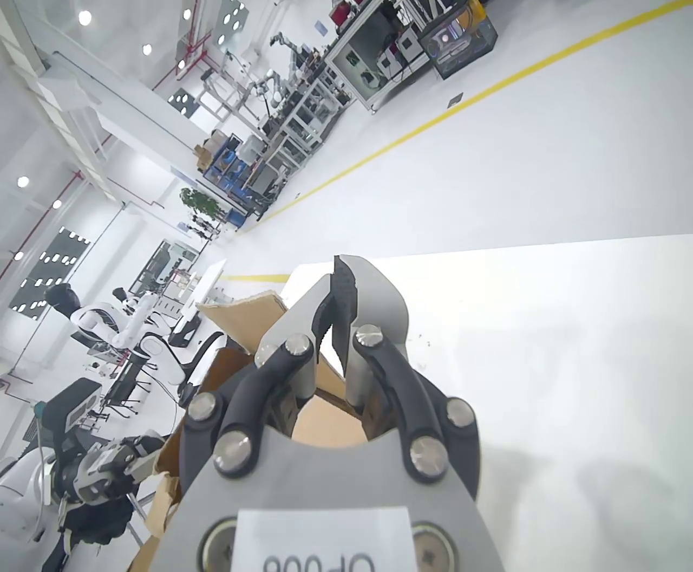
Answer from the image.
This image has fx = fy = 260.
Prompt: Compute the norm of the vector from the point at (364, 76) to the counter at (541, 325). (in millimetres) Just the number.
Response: 3727

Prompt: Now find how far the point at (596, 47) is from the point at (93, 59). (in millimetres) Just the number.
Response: 7634

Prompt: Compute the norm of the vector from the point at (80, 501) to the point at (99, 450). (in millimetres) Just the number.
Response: 61

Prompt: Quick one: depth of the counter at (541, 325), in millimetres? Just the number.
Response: 271

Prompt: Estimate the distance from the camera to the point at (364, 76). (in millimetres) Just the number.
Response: 3052

